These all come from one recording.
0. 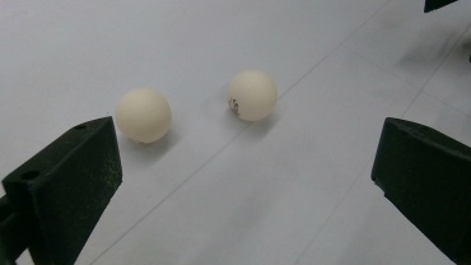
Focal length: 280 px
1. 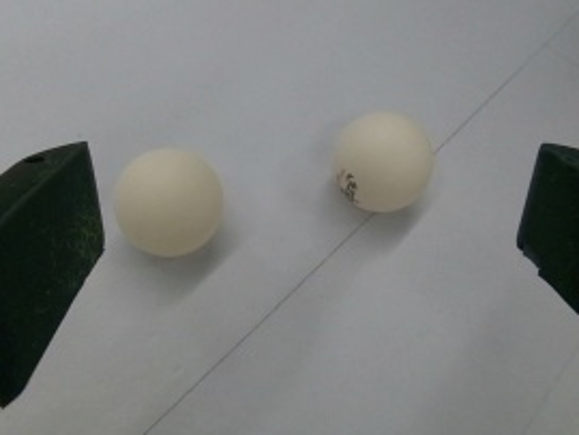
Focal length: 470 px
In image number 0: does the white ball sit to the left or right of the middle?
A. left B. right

A.

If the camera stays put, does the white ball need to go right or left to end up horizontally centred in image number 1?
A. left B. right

B.

